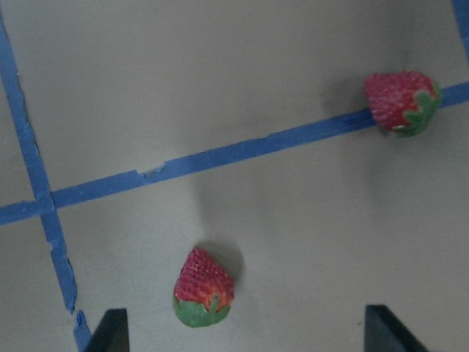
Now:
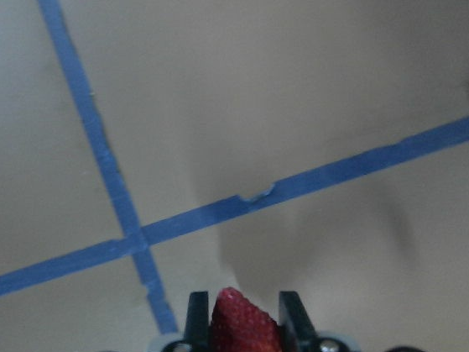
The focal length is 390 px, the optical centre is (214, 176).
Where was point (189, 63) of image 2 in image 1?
[102, 56]
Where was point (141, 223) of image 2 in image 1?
[51, 189]
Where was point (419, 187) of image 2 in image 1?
[280, 174]
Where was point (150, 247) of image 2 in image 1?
[57, 209]
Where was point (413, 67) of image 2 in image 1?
[281, 78]
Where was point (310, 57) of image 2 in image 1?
[201, 62]
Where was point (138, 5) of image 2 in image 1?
[63, 4]
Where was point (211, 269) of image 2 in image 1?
[107, 231]
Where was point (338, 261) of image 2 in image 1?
[213, 231]
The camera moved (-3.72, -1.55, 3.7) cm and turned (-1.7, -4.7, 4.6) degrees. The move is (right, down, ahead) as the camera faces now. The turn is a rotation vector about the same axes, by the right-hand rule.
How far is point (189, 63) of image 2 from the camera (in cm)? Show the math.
Match in image 1: (102, 56)
Lens distortion: small
With the camera's turn undone = (102, 56) rotated by (1.7, 4.7, -4.6) degrees = (125, 54)
Shift in x = 125 − 189 = -64 px
Pixels from centre = 125 − 214 = -89 px
Depth = (focal length × move right − pixels from centre × move ahead) / shift = (390 × (-3.72) − (-89) × 3.7) / (-64) = (-1450.8 − (-329.3)) / (-64) = -1121.5 / (-64) = 17.5 cm
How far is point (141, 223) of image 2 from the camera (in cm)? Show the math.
Match in image 1: (51, 189)
Lens distortion: small
With the camera's turn undone = (51, 189) rotated by (1.7, 4.7, -4.6) degrees = (89, 189)
Shift in x = 89 − 141 = -52 px
Pixels from centre = 89 − 214 = -125 px
Depth = (focal length × move right − pixels from centre × move ahead) / shift = (390 × (-3.72) − (-125) × 3.7) / (-52) = (-1450.8 − (-462.5)) / (-52) = -988.3 / (-52) = 19.0 cm
